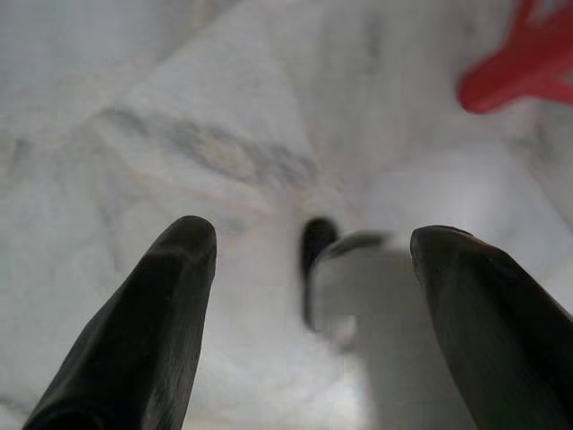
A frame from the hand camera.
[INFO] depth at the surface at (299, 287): 63.5 centimetres.
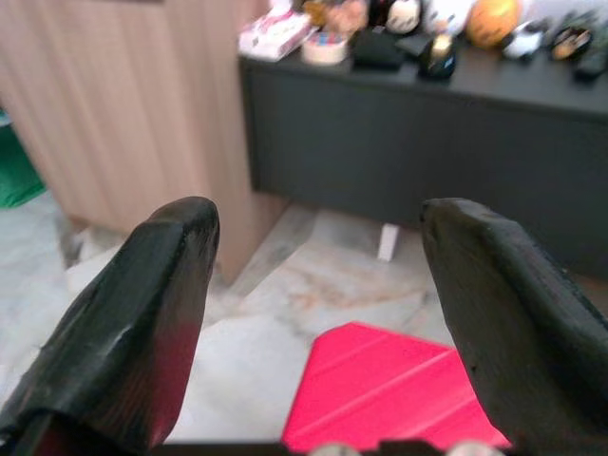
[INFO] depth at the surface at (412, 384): 39.5 centimetres.
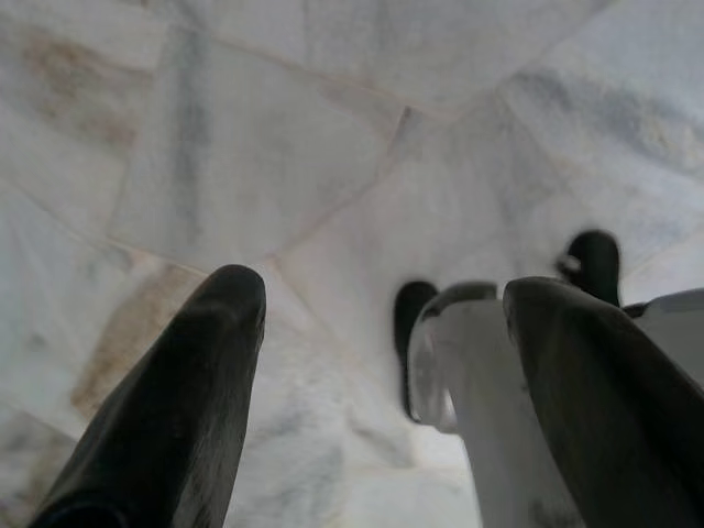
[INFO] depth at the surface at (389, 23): 58.2 centimetres.
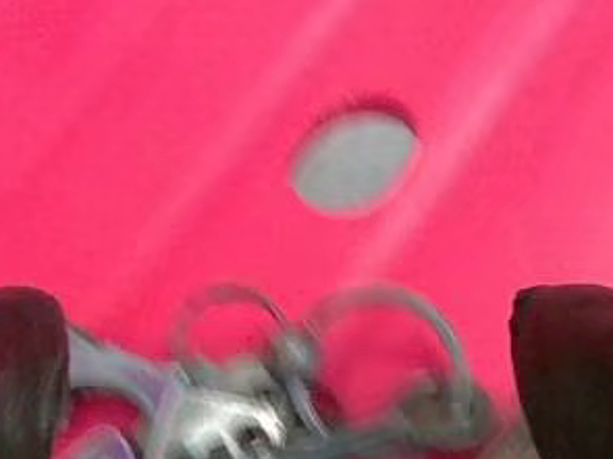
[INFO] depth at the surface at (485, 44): 19.7 centimetres.
